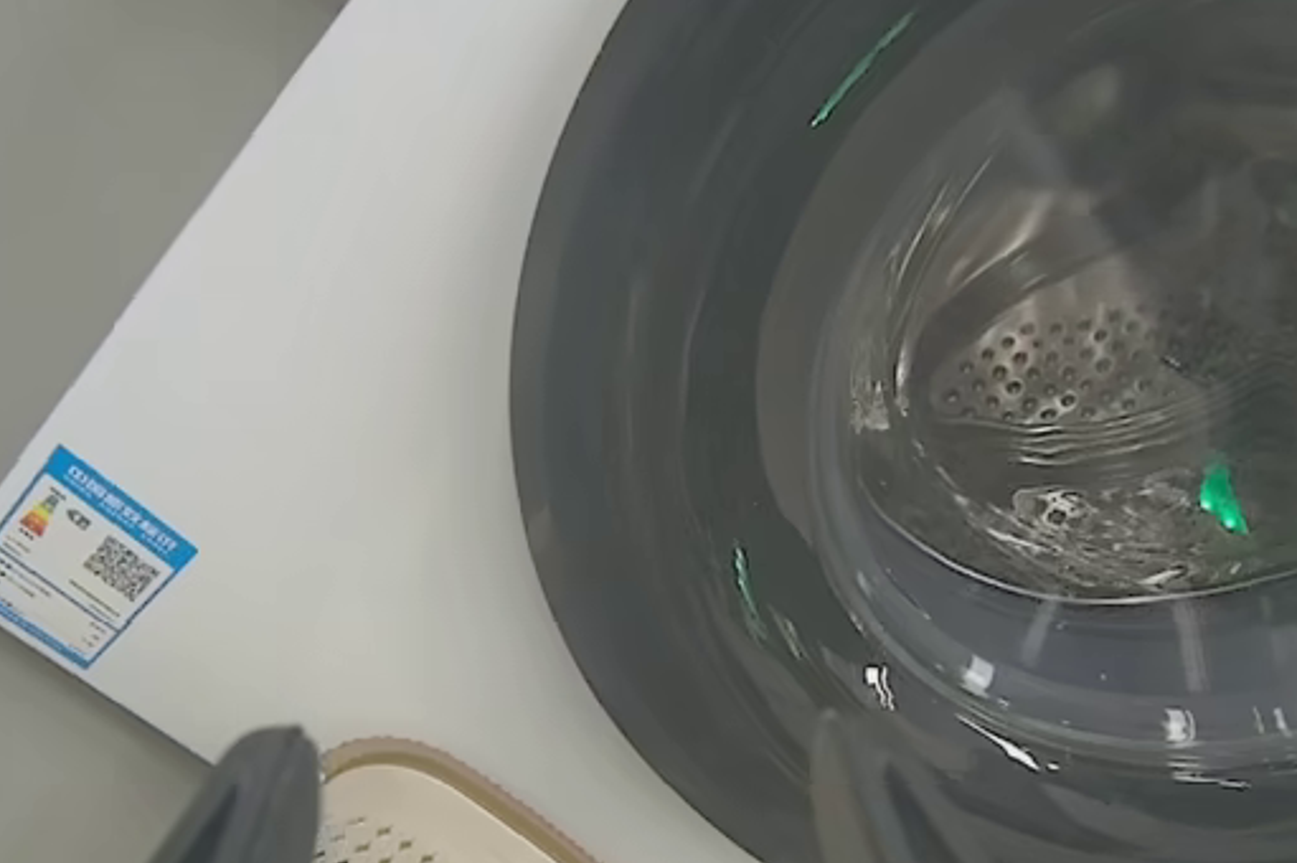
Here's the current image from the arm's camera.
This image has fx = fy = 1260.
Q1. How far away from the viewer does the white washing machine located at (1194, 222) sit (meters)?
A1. 0.413m

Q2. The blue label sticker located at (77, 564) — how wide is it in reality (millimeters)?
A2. 64mm

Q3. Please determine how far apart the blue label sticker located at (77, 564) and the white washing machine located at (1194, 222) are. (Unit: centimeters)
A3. 43.9cm

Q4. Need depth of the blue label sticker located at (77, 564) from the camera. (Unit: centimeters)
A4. 51.4cm

